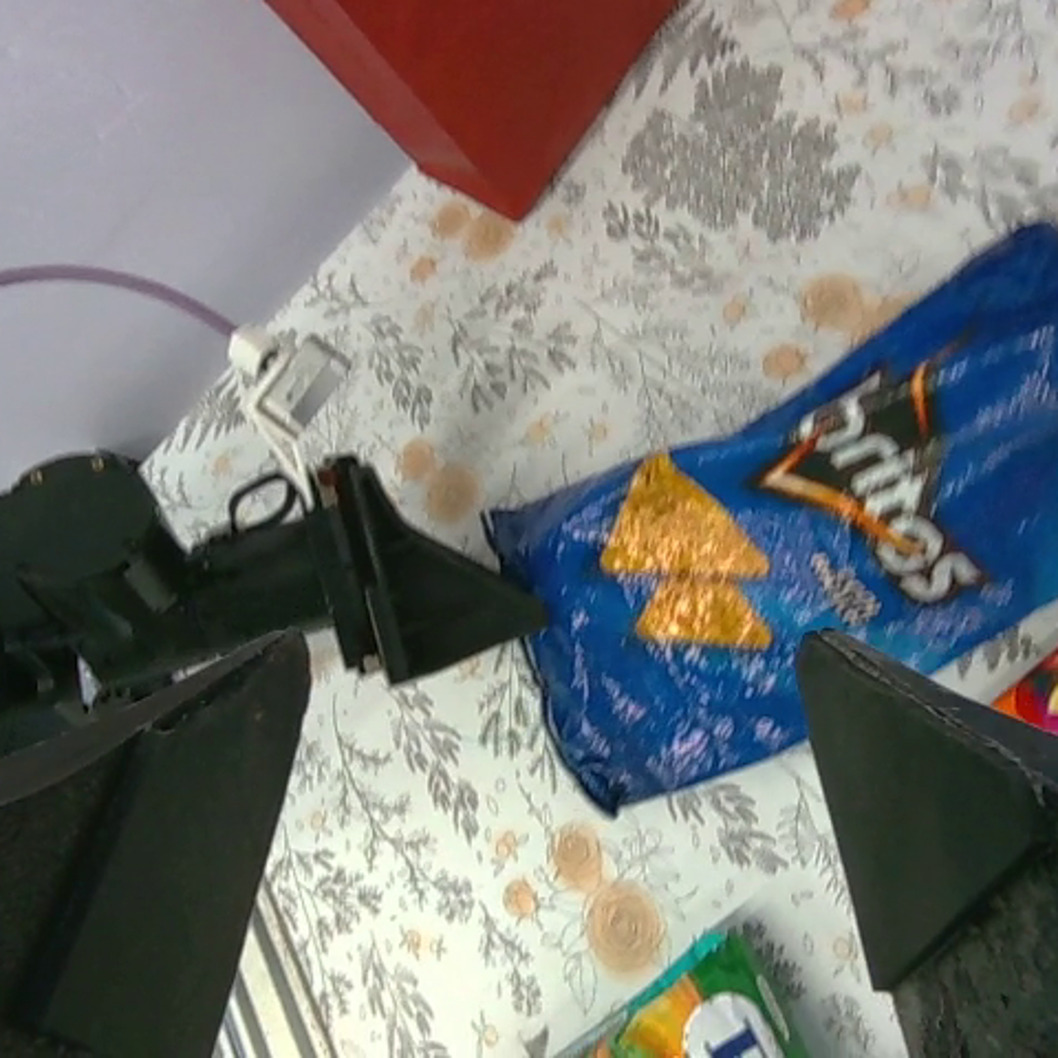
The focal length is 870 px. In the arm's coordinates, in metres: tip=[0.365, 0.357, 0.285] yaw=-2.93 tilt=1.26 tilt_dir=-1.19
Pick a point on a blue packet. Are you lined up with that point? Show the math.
Blue packet: at (977, 461)
Going straight down, the gripper lands at: (853, 767)
Offset right in the picture ≈ 0.070 m
Offset up in the picture ≈ 0.107 m
Picture right, in the arm's axes = (cos(yaw), sin(yaw)) = (cos(-2.93), sin(-2.93)) = (-0.978, -0.210)
Picture up, in the arm's axes = (-sin(yaw), cos(yaw)) = (0.210, -0.978)
Move = offset right * picture right + offset up * picture up = 0.070 * (-0.978, -0.210) + 0.107 * (0.210, -0.978) = (-0.046, -0.119) m
New position = tip + move = (0.365, 0.357) + (-0.046, -0.119) = (0.319, 0.238) m
Length of the move = sqrt((-0.046)^2 + (-0.119)^2) = 0.128 m
Lined up (within 0.02 m)? 0.128 >= 0.02, so no
